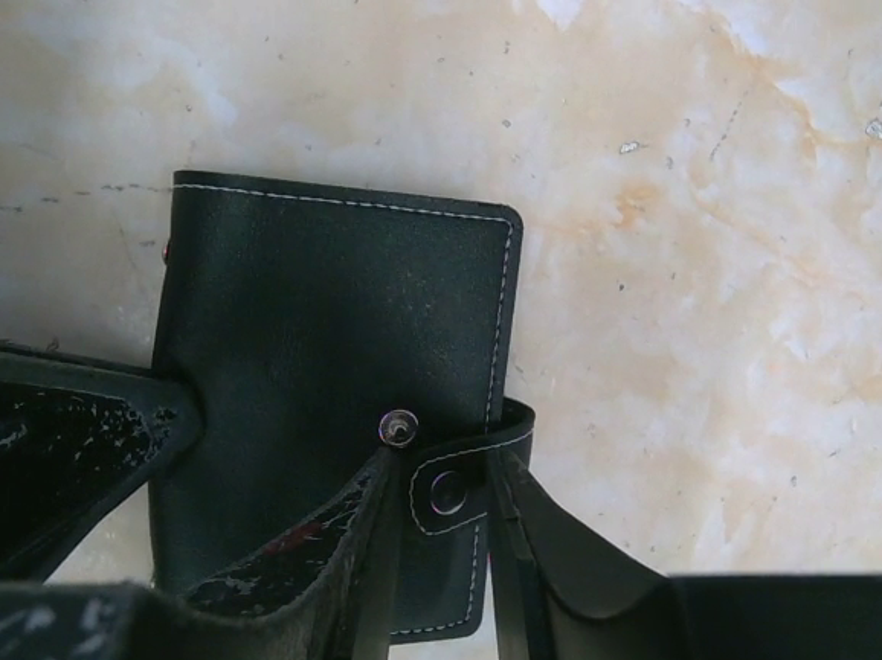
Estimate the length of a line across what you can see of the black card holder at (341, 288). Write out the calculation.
Physical size ≈ 6.9 cm
Edge pixels: (191, 382), (503, 392)
Size in the image = √((503 - 191)² + (392 - 382)²) = 312 px
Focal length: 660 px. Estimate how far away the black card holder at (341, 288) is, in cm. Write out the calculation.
Distance = focal length · physical size / size in the image = 660 · 6.9 / 312 = 14.6 cm
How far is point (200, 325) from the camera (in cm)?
13.9
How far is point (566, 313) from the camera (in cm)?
17.5
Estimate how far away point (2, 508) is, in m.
0.108
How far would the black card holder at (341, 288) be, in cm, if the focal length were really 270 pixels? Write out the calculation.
Distance = focal length · physical size / size in the image = 270 · 6.9 / 312 = 6.0 cm
